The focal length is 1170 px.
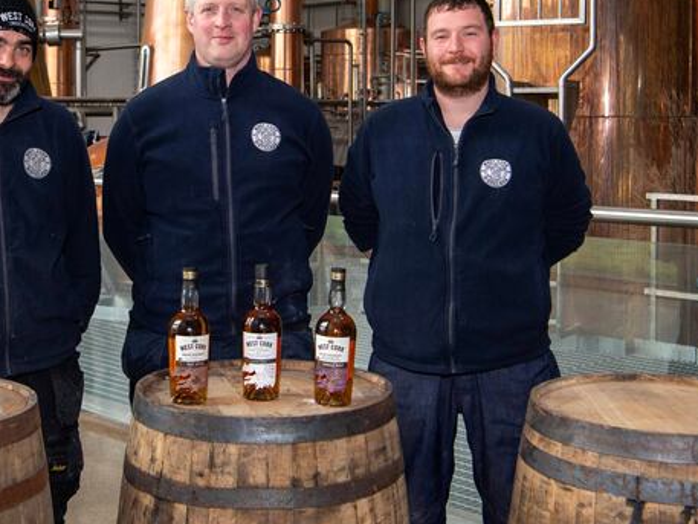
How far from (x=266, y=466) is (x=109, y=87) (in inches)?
624

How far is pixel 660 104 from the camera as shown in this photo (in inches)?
259

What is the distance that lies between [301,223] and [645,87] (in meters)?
4.52

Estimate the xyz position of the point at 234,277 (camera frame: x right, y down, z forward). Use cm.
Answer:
(-23, 3, 236)

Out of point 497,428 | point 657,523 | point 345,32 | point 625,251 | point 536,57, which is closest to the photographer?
point 657,523

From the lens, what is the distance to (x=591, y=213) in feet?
8.91

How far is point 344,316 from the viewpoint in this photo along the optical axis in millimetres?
2006

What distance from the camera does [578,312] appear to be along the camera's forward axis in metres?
3.63

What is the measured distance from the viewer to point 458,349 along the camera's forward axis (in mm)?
2341

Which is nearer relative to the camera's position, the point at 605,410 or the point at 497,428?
the point at 605,410

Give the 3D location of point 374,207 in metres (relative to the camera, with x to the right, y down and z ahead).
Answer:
(0.06, -0.12, 2.59)

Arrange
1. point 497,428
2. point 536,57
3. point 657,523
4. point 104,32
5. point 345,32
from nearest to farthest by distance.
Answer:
point 657,523 → point 497,428 → point 536,57 → point 345,32 → point 104,32

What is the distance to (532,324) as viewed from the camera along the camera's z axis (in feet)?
7.82

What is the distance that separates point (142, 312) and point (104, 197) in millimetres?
263

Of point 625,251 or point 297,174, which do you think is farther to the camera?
point 625,251

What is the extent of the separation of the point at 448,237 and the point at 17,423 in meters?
0.96

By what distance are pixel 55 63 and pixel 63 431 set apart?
31.3 ft

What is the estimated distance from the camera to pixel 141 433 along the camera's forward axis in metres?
1.83

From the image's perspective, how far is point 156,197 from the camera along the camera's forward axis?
2.39 m

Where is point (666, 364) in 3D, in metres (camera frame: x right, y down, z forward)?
(0.89, 0.29, 3.34)

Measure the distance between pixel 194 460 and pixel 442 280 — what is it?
77 cm

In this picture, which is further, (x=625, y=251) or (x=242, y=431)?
(x=625, y=251)

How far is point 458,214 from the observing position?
2.33 m
